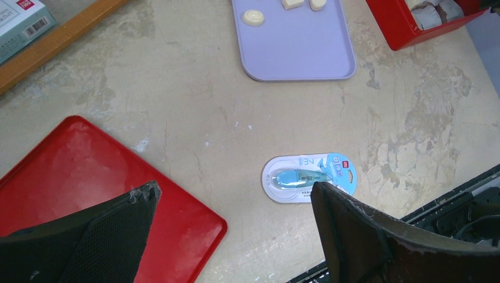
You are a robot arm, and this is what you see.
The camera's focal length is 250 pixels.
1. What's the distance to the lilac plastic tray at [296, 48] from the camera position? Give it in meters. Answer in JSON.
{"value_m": 0.443}
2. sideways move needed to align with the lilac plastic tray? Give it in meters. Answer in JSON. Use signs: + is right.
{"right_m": 0.083}
